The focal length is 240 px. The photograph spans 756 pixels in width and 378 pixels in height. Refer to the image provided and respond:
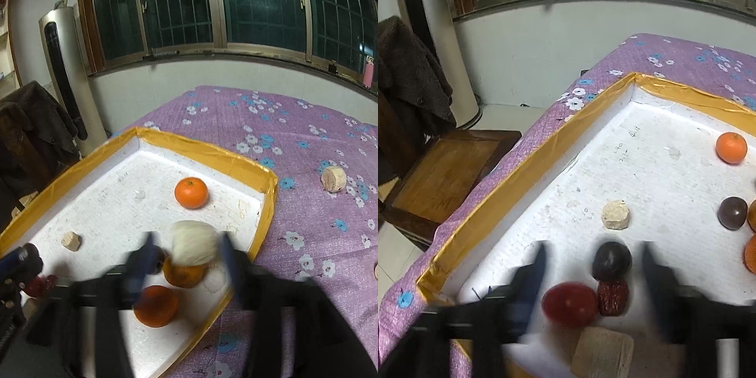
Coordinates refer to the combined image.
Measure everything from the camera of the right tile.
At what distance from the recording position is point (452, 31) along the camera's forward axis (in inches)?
48.39

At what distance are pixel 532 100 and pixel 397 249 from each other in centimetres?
136.3

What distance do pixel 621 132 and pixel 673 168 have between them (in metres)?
0.068

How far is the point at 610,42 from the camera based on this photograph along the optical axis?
1.123 meters

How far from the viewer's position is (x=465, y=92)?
1.563m

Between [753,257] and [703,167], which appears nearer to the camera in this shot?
[753,257]

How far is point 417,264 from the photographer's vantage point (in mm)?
165

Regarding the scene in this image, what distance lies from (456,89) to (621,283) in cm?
176.7

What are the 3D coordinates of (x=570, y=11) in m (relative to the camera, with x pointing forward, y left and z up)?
(1.058, 0.008, 0.989)

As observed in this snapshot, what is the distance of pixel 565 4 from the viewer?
3.395ft

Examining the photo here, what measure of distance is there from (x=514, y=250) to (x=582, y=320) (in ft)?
0.243

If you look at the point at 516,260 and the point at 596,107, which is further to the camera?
the point at 596,107

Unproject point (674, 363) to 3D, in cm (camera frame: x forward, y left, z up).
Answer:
(10.4, -6.1, -10.7)

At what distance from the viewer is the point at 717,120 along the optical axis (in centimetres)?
22.8

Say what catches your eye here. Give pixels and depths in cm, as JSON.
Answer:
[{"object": "dark plum", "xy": [611, 261], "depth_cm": 13.3}, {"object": "tall white appliance", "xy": [431, 25], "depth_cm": 104.7}, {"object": "white foam tray", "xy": [674, 191], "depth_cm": 18.6}, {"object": "red date", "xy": [613, 297], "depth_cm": 12.7}, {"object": "red fruit", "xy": [570, 304], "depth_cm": 11.6}, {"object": "wooden chair", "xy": [443, 171], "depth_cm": 67.4}]

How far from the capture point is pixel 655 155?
0.706ft

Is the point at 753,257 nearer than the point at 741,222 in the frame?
Yes

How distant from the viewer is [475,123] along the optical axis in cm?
173.6
